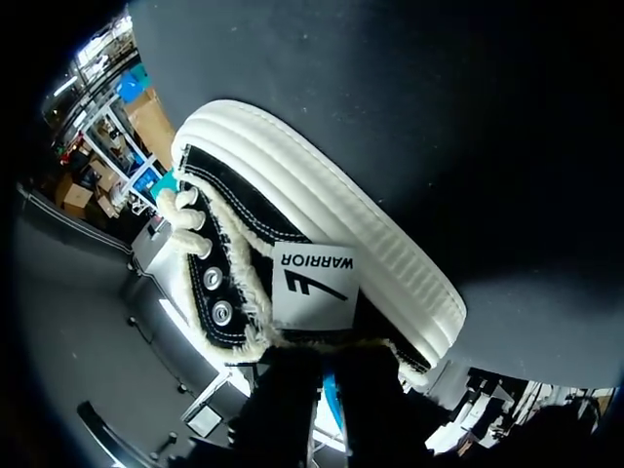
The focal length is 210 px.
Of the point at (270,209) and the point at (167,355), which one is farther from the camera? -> point at (167,355)
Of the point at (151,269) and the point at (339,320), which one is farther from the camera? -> point at (151,269)
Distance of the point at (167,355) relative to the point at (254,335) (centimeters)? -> 395.8
